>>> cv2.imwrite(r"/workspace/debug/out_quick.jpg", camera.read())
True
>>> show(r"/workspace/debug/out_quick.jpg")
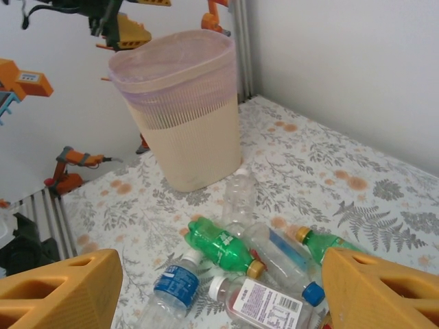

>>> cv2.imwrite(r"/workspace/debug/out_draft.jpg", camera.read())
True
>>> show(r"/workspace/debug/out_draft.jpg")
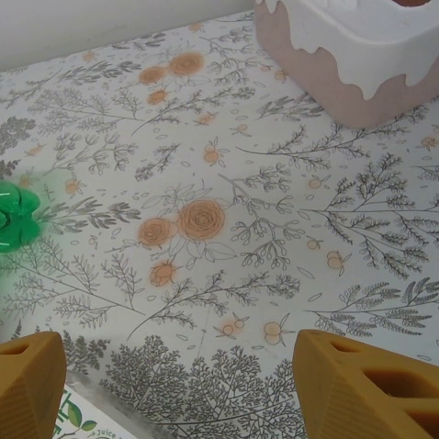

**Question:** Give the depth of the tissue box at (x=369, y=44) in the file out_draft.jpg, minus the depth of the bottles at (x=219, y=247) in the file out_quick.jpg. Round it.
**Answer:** -9 in.

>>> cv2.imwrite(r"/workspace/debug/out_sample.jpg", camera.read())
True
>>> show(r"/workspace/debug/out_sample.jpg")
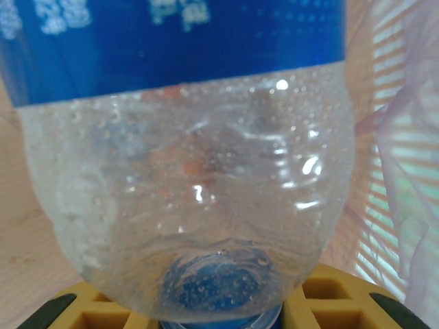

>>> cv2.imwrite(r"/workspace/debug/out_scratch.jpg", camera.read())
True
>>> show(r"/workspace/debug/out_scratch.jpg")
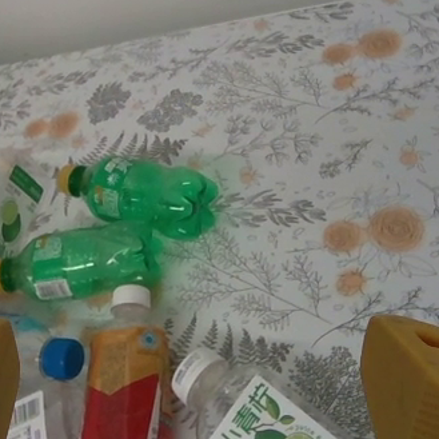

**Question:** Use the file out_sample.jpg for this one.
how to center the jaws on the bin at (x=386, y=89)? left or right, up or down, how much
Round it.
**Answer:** 7 in to the right, 1 in up.

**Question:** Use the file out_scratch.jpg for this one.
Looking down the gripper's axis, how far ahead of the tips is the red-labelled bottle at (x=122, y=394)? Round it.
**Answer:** Around 7 in.

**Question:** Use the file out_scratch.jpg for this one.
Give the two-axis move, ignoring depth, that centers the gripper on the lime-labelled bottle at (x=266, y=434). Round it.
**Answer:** 2 in to the right, 9 in down.

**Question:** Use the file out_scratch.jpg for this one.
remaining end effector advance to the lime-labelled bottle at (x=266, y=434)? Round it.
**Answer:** Around 6 in.

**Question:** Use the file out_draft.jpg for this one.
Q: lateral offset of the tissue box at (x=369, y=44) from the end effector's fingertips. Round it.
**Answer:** 5 in to the right.

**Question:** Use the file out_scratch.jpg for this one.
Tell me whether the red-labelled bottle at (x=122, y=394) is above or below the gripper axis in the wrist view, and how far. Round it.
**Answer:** 9 in down.

